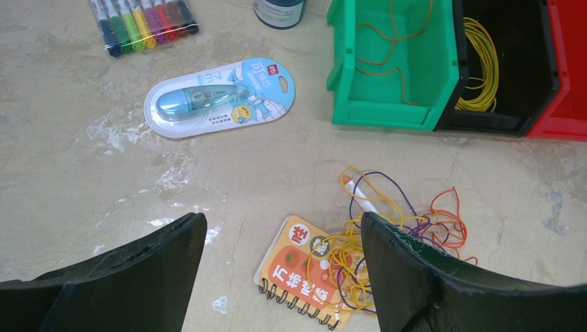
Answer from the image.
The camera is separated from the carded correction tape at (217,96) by 32.1 cm.
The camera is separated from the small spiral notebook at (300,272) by 30.6 cm.
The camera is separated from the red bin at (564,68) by 32.1 cm.
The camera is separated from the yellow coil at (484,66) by 39.5 cm.
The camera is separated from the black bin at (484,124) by 34.5 cm.
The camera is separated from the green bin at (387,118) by 32.7 cm.
